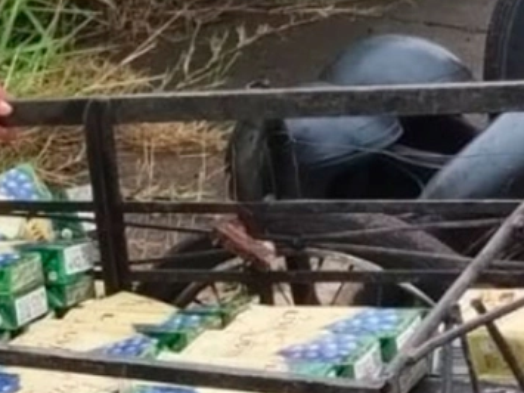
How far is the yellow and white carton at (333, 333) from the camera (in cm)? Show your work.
Edge pixels: (226, 327), (407, 331)
Real size ≈ 15.3 cm
Size in the image = √((407 - 226)² + (331 - 327)²) = 181 px
Focal length ≈ 3400 px
Depth = focal length × real size / size in the image = 3400 × 15.3 / 181 = 287.4 cm
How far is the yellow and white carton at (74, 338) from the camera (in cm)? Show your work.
Edge pixels: (22, 333), (156, 347)
Real size ≈ 11.5 cm
Size in the image = √((156 - 22)² + (347 - 333)²) = 135 px
Depth = focal length × real size / size in the image = 3400 × 11.5 / 135 = 289.6 cm
